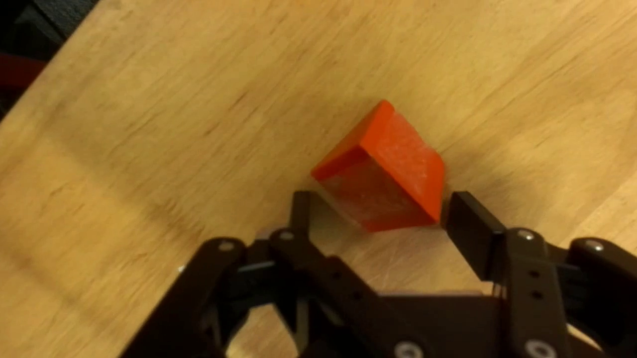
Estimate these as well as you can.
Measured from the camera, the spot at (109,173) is 158 millimetres away.
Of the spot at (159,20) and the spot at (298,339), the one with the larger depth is the spot at (159,20).
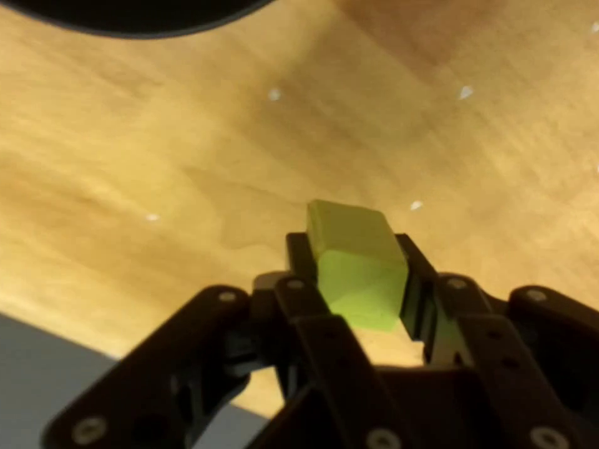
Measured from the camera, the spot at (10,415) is 407 millimetres away.
